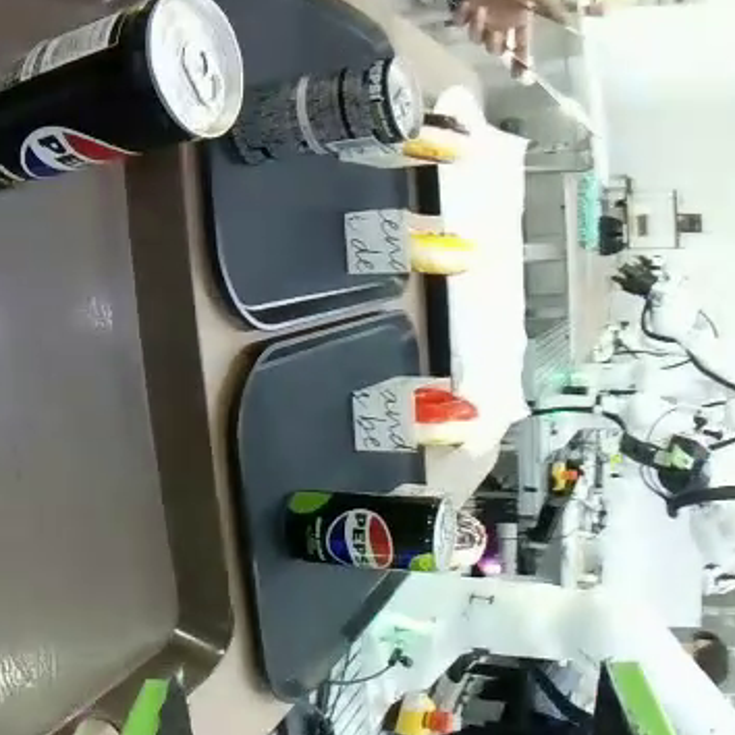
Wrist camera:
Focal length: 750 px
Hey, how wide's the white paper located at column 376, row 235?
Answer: ~0.054 metres
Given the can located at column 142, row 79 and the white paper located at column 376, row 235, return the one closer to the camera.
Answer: the can
